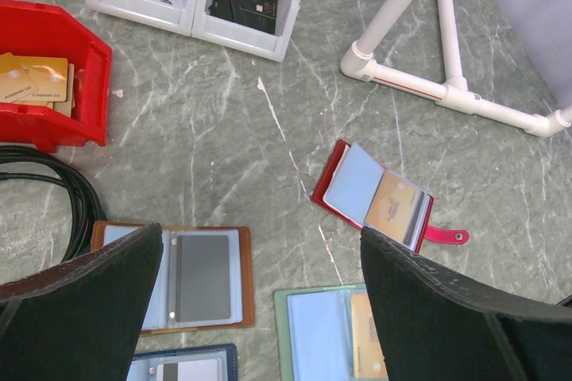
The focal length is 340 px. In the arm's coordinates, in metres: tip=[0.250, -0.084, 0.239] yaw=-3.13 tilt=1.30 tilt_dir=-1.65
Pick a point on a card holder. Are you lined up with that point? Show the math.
Card holder: at (168, 319)
Going straight down, the gripper lands at: (202, 291)
Offset right in the picture ≈ -0.030 m
Offset up in the picture ≈ -0.028 m
Picture right, in the arm's axes = (cos(yaw), sin(yaw)) = (cos(-3.13), sin(-3.13)) = (-1.000, -0.012)
Picture up, in the arm's axes = (-sin(yaw), cos(yaw)) = (0.012, -1.000)
Move = offset right · picture right + offset up · picture up = -0.030 · (-1.000, -0.012) + (-0.028) · (0.012, -1.000) = (0.030, 0.028) m
Goal = tip + move = (0.250, -0.084) + (0.030, 0.028) = (0.280, -0.056) m
Length of the move = √(0.030² + 0.028²) = 0.041 m
Lined up (within 0.02 m)? 0.041 ≥ 0.02, so no
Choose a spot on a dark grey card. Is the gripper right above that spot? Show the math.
Dark grey card: at (203, 262)
Going straight down, the gripper lands at: (202, 291)
Offset right in the picture ≈ -0.002 m
Offset up in the picture ≈ 0.028 m
Picture right, in the arm's axes = (cos(yaw), sin(yaw)) = (cos(-3.13), sin(-3.13)) = (-1.000, -0.012)
Picture up, in the arm's axes = (-sin(yaw), cos(yaw)) = (0.012, -1.000)
Move = offset right · picture right + offset up · picture up = -0.002 · (-1.000, -0.012) + 0.028 · (0.012, -1.000) = (0.002, -0.028) m
Goal = tip + move = (0.250, -0.084) + (0.002, -0.028) = (0.252, -0.112) m
Length of the move = √(0.002² + (-0.028)²) = 0.028 m
Lined up (within 0.02 m)? 0.028 ≥ 0.02, so no
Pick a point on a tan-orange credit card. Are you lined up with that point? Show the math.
Tan-orange credit card: at (369, 359)
Going straight down, the gripper lands at: (202, 291)
Offset right in the picture ≈ 0.185 m
Offset up in the picture ≈ -0.063 m
Picture right, in the arm's axes = (cos(yaw), sin(yaw)) = (cos(-3.13), sin(-3.13)) = (-1.000, -0.012)
Picture up, in the arm's axes = (-sin(yaw), cos(yaw)) = (0.012, -1.000)
Move = offset right · picture right + offset up · picture up = 0.185 · (-1.000, -0.012) + (-0.063) · (0.012, -1.000) = (-0.186, 0.061) m
Goal = tip + move = (0.250, -0.084) + (-0.186, 0.061) = (0.064, -0.023) m
Length of the move = √((-0.186)² + 0.061²) = 0.196 m
Lined up (within 0.02 m)? 0.196 ≥ 0.02, so no
